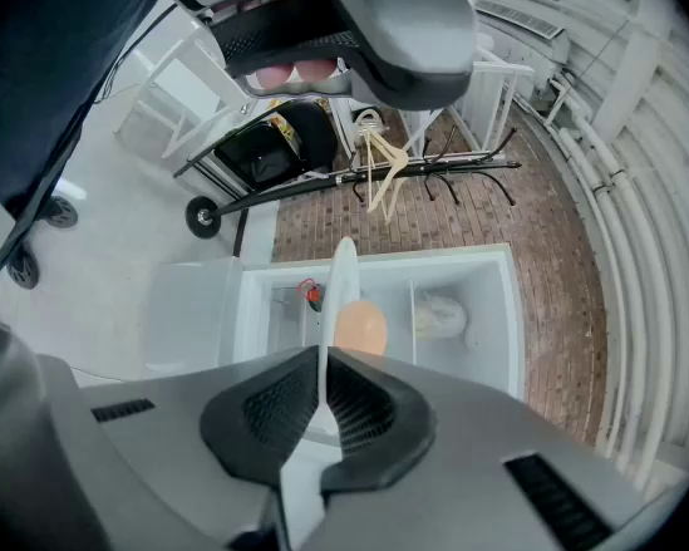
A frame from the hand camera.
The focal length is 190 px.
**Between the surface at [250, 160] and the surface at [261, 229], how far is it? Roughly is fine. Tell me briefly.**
approx 0.55 meters

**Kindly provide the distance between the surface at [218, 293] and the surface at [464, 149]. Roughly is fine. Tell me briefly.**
My estimate is 1.69 meters.

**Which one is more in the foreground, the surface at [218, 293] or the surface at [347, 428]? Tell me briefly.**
The surface at [347, 428] is nearer.

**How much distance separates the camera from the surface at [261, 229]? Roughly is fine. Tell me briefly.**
Close to 1.34 meters.

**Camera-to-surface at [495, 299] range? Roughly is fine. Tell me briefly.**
Close to 0.45 meters.

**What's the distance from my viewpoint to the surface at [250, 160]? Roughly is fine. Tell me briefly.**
It's roughly 0.90 meters from the lens.

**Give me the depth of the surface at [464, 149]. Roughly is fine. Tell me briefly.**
1.08 meters from the camera.

